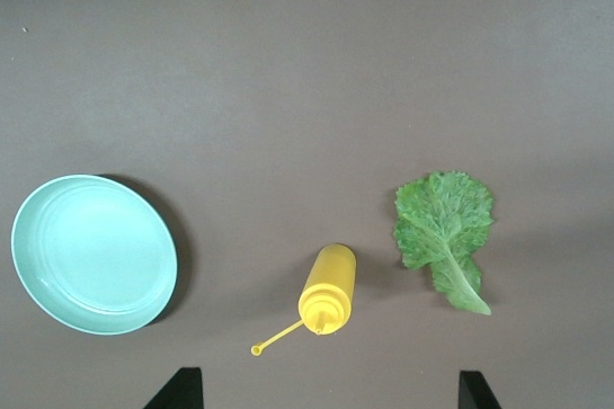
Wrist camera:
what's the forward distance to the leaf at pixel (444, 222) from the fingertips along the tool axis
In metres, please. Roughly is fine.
0.33m.

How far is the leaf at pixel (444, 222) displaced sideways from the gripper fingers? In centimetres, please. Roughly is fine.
Right by 11cm.

